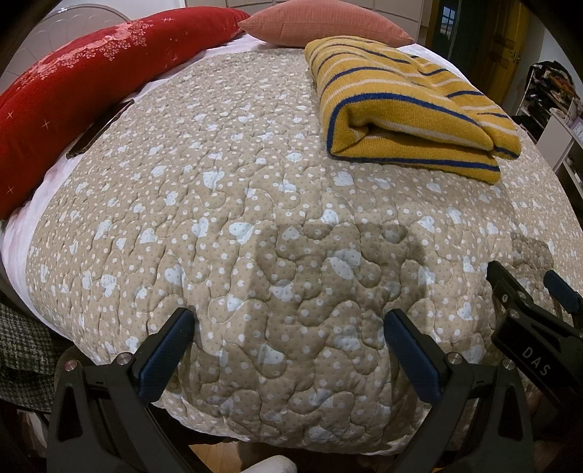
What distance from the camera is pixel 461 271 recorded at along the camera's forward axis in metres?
0.104

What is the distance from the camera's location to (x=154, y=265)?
110mm

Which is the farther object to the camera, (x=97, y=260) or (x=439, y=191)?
(x=439, y=191)

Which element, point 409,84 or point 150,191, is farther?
point 150,191

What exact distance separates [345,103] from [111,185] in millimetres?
199

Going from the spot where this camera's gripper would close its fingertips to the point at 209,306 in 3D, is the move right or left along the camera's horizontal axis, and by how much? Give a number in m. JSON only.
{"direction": "left", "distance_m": 0.039}

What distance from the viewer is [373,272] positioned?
0.109 m

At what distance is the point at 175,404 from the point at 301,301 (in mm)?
86

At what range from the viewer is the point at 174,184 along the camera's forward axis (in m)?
0.143

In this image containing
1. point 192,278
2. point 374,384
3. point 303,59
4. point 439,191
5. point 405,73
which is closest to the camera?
point 374,384

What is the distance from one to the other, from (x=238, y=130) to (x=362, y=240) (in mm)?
145

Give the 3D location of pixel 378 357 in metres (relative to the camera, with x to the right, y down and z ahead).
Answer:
(0.042, 0.053, 0.091)

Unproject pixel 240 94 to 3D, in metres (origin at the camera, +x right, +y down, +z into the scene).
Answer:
(-0.060, -0.185, 0.227)

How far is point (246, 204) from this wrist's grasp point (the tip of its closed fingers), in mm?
64

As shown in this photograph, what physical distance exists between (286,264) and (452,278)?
9.6 cm

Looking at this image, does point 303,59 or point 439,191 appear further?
point 303,59

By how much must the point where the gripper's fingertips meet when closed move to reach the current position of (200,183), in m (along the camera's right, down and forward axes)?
(-0.060, -0.076, 0.011)

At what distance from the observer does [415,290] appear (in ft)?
0.339

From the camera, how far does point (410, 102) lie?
0.338 ft

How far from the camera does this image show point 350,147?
137mm

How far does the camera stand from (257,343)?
0.095 m

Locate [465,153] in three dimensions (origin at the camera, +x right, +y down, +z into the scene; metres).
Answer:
(0.143, -0.074, 0.129)

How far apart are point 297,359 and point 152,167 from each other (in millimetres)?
180

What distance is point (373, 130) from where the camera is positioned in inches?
5.24

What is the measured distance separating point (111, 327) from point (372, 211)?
170mm

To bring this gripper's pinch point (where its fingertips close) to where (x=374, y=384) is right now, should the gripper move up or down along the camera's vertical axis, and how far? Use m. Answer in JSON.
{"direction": "down", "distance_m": 0.031}

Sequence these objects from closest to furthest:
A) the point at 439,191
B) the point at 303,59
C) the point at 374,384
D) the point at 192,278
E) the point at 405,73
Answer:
the point at 374,384, the point at 192,278, the point at 439,191, the point at 405,73, the point at 303,59
